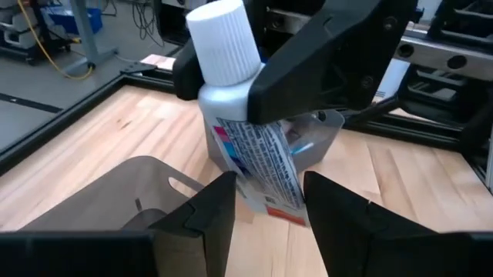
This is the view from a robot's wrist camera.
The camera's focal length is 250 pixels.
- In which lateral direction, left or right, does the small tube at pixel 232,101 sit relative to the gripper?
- Left.
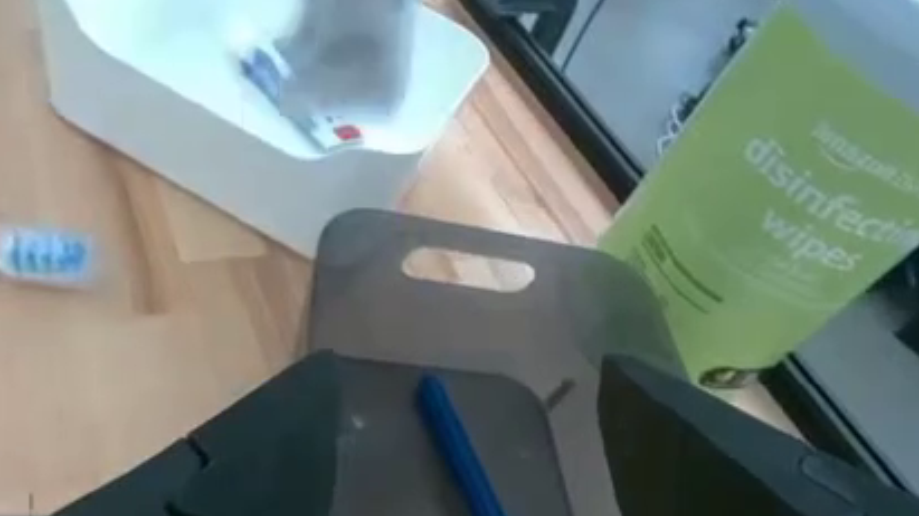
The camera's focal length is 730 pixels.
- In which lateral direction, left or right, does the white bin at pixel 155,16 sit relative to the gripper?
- Left.
